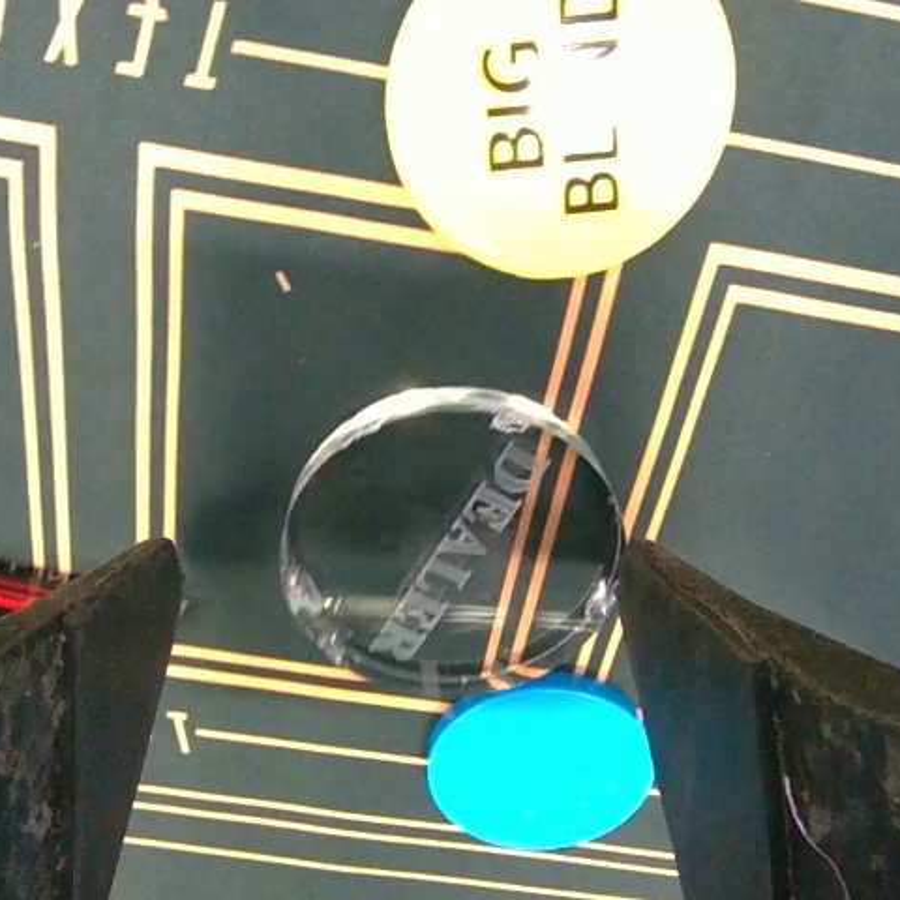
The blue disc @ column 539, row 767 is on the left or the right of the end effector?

Right.

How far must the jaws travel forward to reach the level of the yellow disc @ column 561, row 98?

Approximately 3.4 cm.

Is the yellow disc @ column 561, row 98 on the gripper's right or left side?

Right.

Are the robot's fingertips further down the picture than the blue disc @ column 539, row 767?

No.

